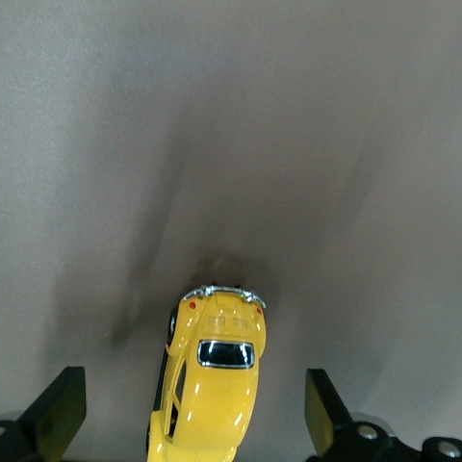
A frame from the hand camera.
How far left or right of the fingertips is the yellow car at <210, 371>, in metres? 0.006 right
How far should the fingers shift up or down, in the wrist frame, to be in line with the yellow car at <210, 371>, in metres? 0.007 up
